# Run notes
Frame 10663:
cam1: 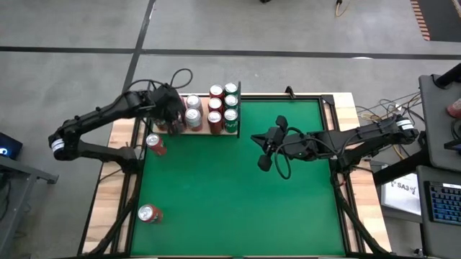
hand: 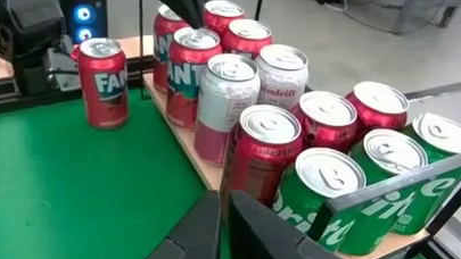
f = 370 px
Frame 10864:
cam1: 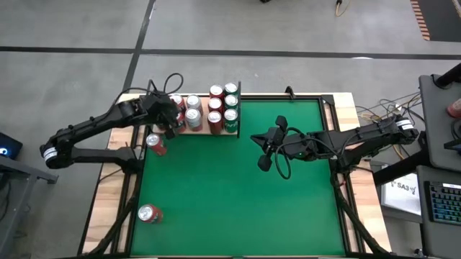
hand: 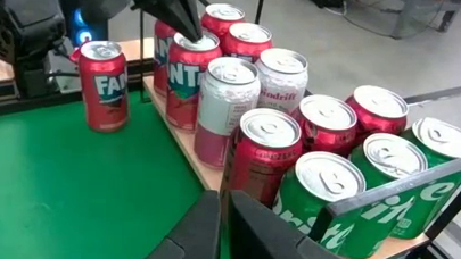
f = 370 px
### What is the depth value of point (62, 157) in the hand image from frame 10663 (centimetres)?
48

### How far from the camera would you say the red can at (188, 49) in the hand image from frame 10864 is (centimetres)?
43

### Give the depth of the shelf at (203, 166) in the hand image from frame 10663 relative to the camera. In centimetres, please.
45

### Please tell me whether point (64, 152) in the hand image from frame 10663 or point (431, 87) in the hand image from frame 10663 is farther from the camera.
point (431, 87) in the hand image from frame 10663

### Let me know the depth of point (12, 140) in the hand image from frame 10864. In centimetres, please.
49

